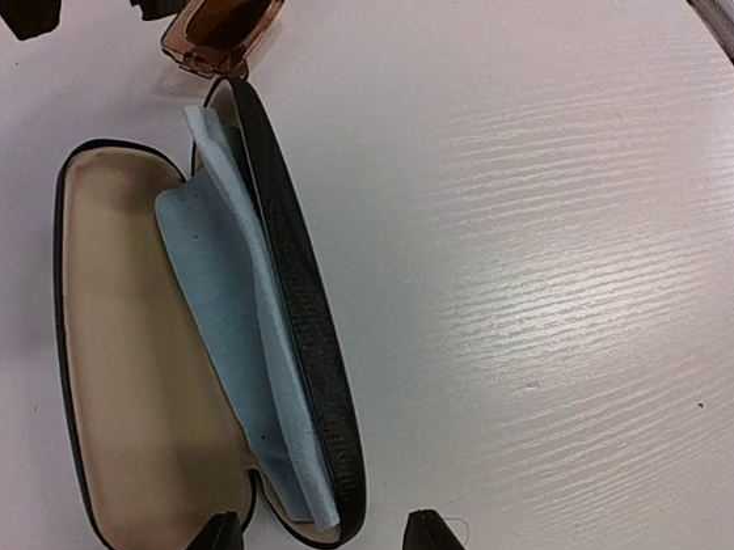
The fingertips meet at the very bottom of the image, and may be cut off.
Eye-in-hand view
is the light-blue cloth at pixel (210, 225) more right than the gripper fingers
Yes or no?
Answer:
no
How far is the light-blue cloth at pixel (210, 225) from where the picture was taken? Reply in plain English.
Answer:
The depth is 16.4 cm.
Gripper frame: the light-blue cloth at pixel (210, 225)'s up/down offset from the tool axis? Reply in plain English.
Answer:
That's 4.5 cm up, gripper frame.
